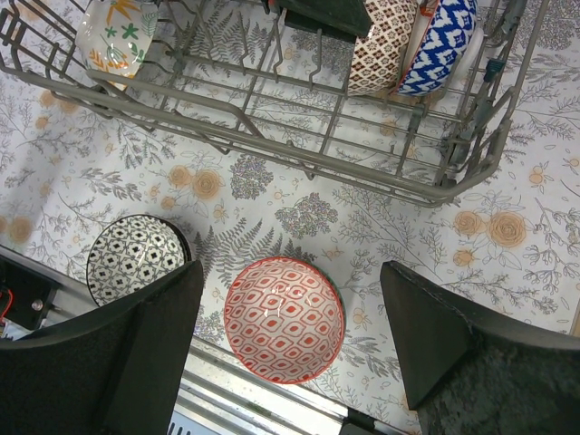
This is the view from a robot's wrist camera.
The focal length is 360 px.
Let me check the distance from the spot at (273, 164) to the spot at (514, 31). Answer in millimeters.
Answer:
283 millimetres
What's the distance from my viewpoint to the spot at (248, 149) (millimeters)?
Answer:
455 millimetres
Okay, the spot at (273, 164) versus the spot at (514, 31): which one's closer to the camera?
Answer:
The spot at (514, 31)
